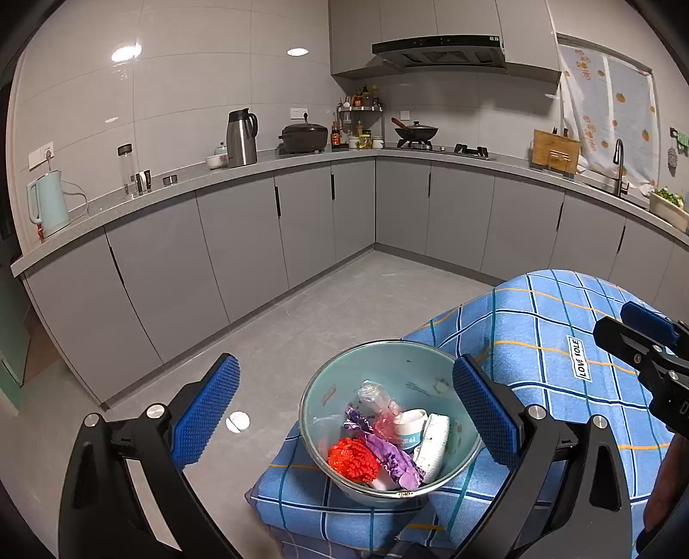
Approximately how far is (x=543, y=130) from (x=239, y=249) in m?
2.102

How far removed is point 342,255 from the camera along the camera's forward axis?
5.685 ft

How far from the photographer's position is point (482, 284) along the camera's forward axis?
156.8cm

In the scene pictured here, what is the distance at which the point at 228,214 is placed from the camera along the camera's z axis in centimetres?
100.9

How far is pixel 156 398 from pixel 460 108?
2616 mm

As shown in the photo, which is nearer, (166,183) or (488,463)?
(488,463)

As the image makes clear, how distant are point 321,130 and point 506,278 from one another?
4.838 feet

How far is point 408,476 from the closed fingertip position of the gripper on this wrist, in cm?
22.9

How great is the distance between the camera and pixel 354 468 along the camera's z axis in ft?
0.923

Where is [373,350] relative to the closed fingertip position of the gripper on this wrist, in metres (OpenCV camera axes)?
(0.040, 0.061, 0.234)

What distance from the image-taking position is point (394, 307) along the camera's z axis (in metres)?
1.427

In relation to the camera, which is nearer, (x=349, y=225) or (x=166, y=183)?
(x=166, y=183)

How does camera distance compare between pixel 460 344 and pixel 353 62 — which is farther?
pixel 353 62

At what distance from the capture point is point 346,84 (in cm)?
190.0

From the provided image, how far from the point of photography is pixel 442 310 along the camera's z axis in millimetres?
1378

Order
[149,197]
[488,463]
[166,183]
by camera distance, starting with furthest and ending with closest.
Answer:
1. [166,183]
2. [149,197]
3. [488,463]

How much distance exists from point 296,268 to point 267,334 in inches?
15.76

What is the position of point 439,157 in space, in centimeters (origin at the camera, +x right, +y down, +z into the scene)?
(55.8, -74.4, 137.8)

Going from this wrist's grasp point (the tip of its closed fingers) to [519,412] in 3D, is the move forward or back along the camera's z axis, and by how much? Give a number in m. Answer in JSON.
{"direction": "back", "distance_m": 0.065}

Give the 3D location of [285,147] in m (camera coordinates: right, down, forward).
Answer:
(-0.381, -0.868, 1.520)

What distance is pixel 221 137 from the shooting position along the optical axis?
4.356 ft

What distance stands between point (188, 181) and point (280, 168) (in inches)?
17.96

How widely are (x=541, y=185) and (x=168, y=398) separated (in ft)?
6.825

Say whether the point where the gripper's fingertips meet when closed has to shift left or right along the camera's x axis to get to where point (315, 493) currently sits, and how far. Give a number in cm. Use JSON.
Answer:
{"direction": "left", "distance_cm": 4.9}

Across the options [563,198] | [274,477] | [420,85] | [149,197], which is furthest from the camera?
[420,85]

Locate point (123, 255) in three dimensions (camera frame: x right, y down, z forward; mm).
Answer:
(-783, -97, 693)

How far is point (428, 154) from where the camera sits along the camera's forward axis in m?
1.415
